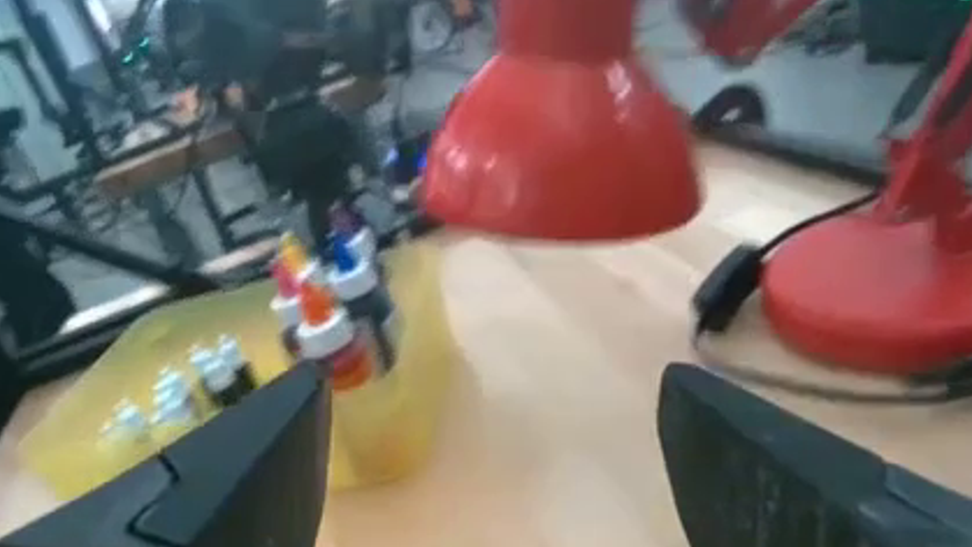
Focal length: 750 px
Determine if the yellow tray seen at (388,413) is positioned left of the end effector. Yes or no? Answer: yes
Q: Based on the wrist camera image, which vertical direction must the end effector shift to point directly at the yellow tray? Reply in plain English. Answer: Move down in the image.
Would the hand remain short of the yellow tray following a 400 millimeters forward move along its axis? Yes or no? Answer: no
